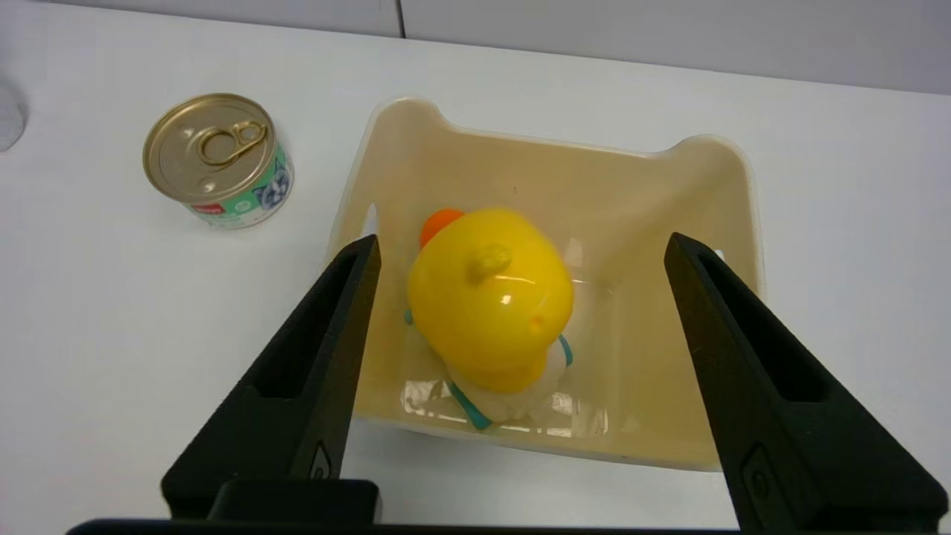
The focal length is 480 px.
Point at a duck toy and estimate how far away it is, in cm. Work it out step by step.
Position in the image: (490, 281)
Edges: (431, 345), (562, 263)
Apparent size = sqrt((562 - 431)^2 + (345 - 263)^2) = 155 px
True size ≈ 4.8 cm
Distance = focal length * true size / apparent size = 480 * 4.8 / 155 = 14.9 cm
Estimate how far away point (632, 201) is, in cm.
19.4
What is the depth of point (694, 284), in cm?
9.9
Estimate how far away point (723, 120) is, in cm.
31.8
